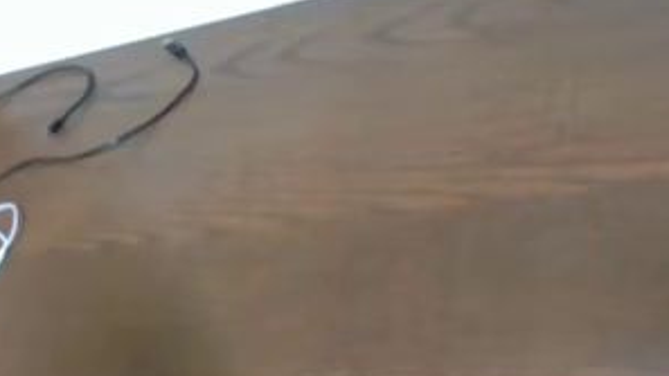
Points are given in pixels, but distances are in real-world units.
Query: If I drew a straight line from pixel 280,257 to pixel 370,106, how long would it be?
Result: 182 mm
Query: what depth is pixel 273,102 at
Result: 808 mm
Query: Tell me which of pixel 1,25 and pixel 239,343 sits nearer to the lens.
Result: Pixel 239,343
